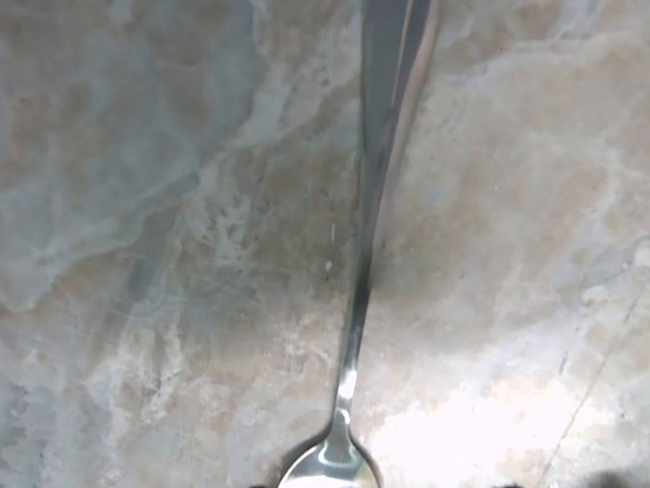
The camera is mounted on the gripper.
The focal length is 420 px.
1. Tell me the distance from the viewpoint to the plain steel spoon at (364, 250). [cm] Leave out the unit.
12.0
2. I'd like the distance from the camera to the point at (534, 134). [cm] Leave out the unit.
10.6
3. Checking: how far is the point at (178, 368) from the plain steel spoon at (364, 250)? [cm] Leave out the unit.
6.7
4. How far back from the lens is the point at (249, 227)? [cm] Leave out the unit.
12.4
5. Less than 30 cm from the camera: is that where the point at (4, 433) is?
Yes
